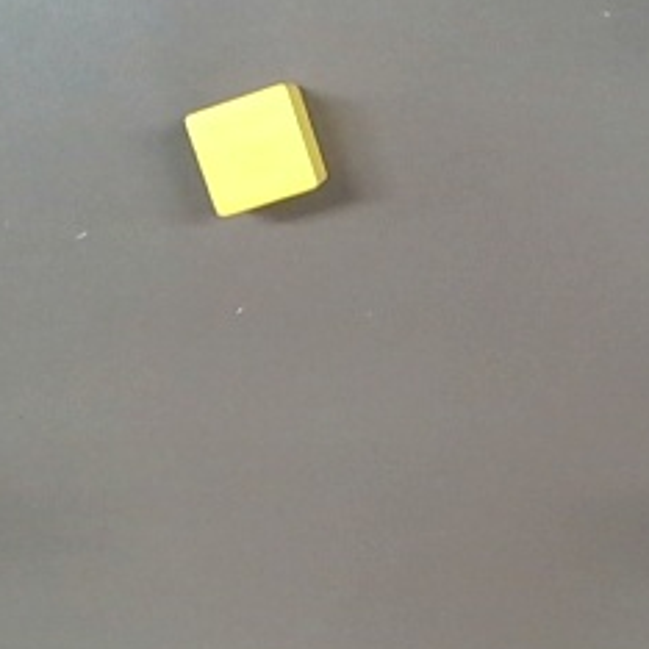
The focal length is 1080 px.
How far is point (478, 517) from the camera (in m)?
0.580
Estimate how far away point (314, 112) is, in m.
0.533
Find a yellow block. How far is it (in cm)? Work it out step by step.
Position in the image: (253, 140)
Endpoints: (200, 168), (311, 132)
Size in pixels = √((311 − 200)² + (168 − 132)²) = 117 px
Physical size ≈ 5.4 cm
Depth = focal length × physical size ÷ size in pixels = 1080 × 5.4 ÷ 117 = 49.8 cm
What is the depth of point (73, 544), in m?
0.598
